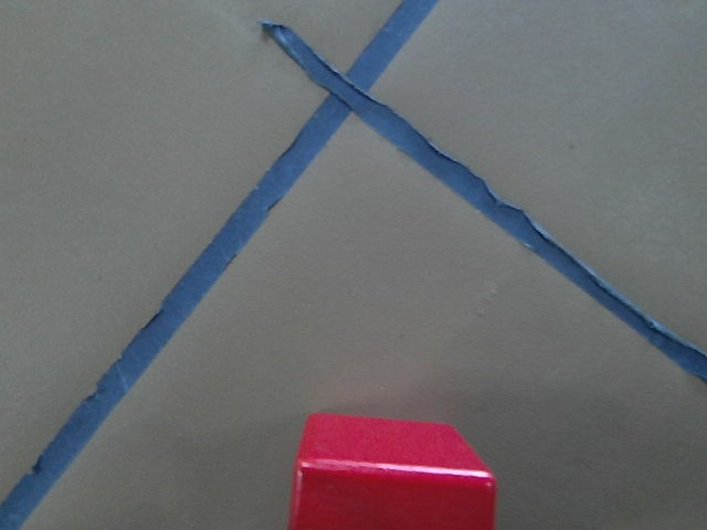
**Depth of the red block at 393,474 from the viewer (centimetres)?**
~12.5 cm.

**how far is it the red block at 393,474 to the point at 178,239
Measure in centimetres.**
~10.4 cm.

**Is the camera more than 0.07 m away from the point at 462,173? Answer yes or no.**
Yes.

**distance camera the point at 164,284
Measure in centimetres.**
~17.3 cm.

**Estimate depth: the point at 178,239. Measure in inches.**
~6.8 in.

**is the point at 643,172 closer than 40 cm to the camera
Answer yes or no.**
Yes.

